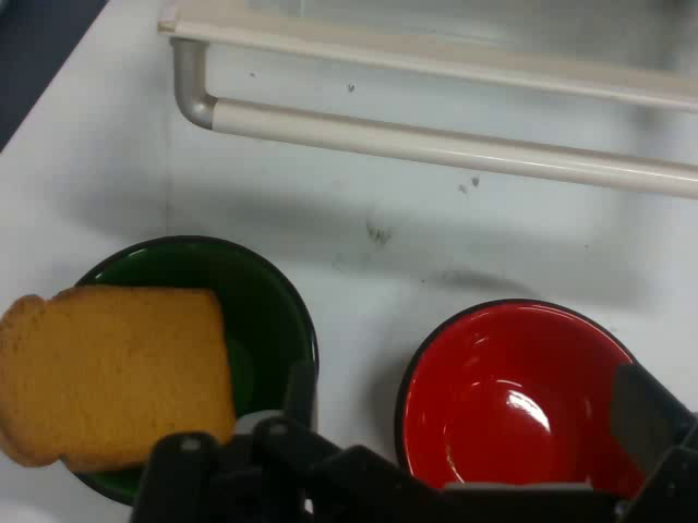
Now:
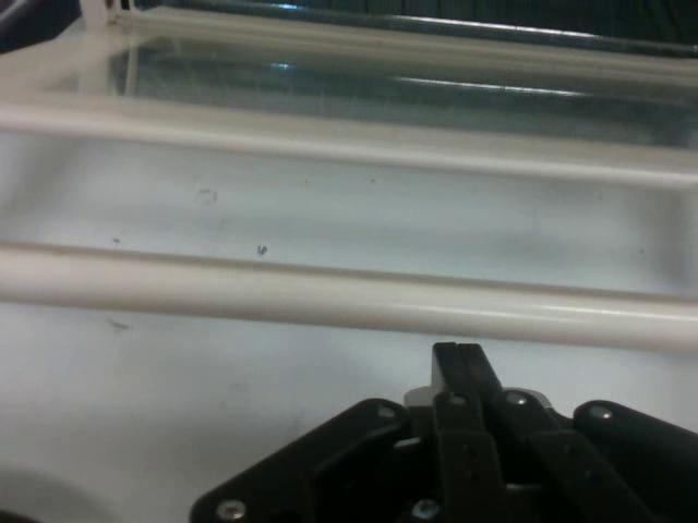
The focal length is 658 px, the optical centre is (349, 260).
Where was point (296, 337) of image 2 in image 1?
[373, 153]
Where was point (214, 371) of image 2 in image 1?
[321, 172]
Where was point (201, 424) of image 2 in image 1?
[314, 205]
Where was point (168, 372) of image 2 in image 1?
[292, 171]
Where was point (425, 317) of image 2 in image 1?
[456, 158]
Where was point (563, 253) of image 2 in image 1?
[567, 101]
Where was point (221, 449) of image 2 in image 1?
[327, 220]
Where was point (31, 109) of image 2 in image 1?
[254, 33]
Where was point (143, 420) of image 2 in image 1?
[279, 199]
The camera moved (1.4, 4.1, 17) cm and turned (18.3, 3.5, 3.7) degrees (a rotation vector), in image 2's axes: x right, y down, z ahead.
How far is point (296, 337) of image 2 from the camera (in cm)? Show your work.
In image 1: (373, 153)
Lens distortion: small
Without the rotation = (373, 153) rotated by (-18.3, -3.5, -3.7) degrees = (332, 365)
Parallax in x = 332 - 296 = 36 px
Pixels from centre = 332 - 349 = -17 px
Depth = (focal length * move right - pixels from centre * move ahead) / parallax = (658 * 1.4 - (-17) * 17) / 36 = (921.2 - (-289)) / 36 = 1210.2 / 36 = 33.6 cm
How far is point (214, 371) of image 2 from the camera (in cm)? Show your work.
In image 1: (321, 172)
Lens distortion: small
Without the rotation = (321, 172) rotated by (-18.3, -3.5, -3.7) degrees = (281, 388)
Parallax in x = 281 - 214 = 67 px
Pixels from centre = 281 - 349 = -68 px
Depth = (focal length * move right - pixels from centre * move ahead) / parallax = (658 * 1.4 - (-68) * 17) / 67 = (921.2 - (-1156)) / 67 = 2077.2 / 67 = 31.0 cm
